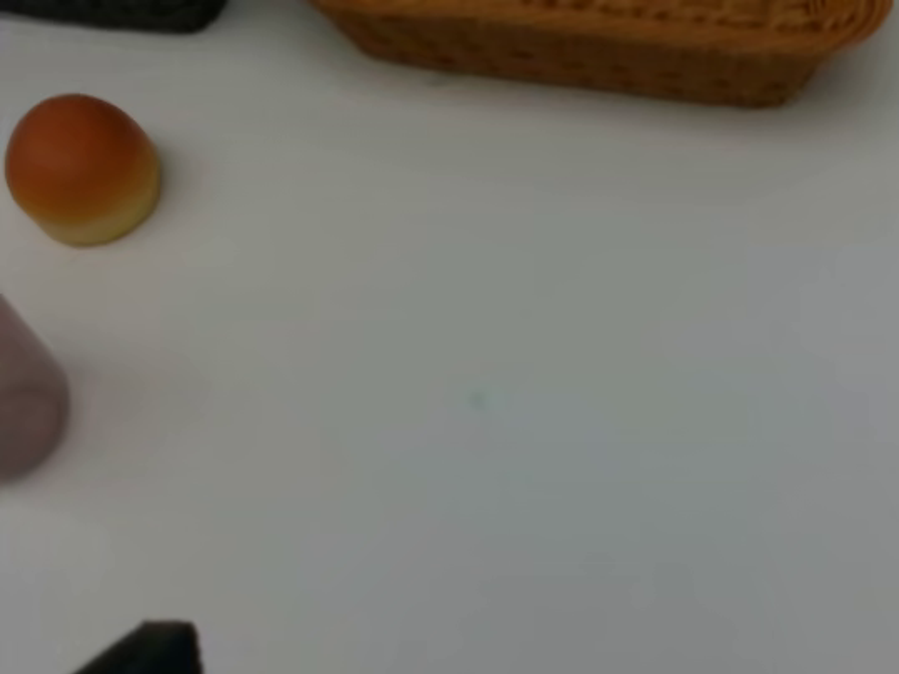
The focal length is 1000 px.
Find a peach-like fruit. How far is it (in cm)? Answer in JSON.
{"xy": [84, 165], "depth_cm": 44.9}
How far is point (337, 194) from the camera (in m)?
0.479
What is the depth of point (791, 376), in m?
0.414
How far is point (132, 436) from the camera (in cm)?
42.4
